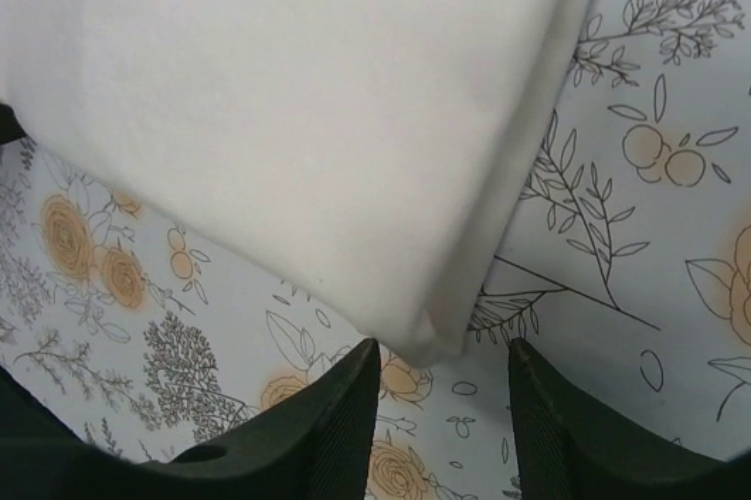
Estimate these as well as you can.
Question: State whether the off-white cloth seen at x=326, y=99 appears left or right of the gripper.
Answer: left

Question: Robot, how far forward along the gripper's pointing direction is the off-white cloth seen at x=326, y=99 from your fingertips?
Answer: 38mm

